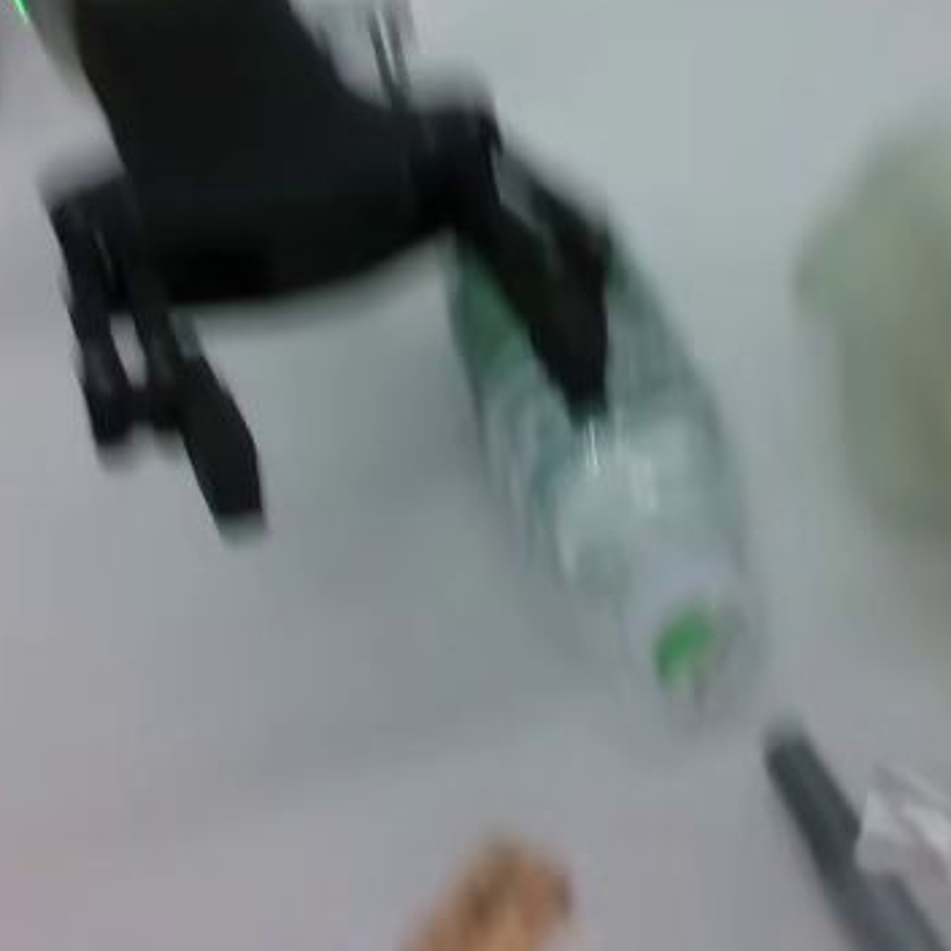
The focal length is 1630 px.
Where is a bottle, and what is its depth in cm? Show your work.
Position in the image: (622, 490)
Edge pixels: (511, 507), (722, 441)
Apparent span = sqrt((722 - 511)^2 + (507 - 441)^2) = 221 px
Real span: about 5.7 cm
Distance = focal length * real span / apparent span = 1630 * 5.7 / 221 = 42.0 cm
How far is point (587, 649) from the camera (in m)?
0.418
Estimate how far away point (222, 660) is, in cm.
43.5
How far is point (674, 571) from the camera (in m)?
0.375
